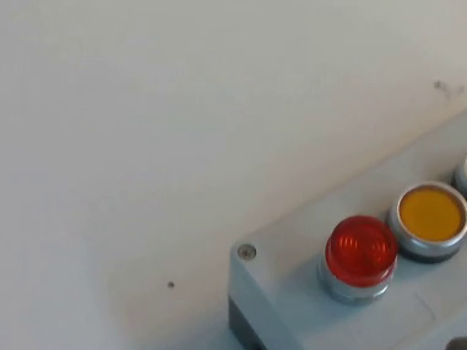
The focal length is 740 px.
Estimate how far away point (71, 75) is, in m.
0.412
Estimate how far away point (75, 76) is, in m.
0.412
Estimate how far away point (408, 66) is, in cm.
40.9
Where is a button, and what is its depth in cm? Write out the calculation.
Pixel: (428, 219)
Opposite edges: (413, 186), (449, 257)
Size in the image = √((449 − 413)² + (257 − 186)²) = 80 px
True size ≈ 3.0 cm
Depth = focal length × true size ÷ size in the image = 740 × 3.0 ÷ 80 = 27.8 cm
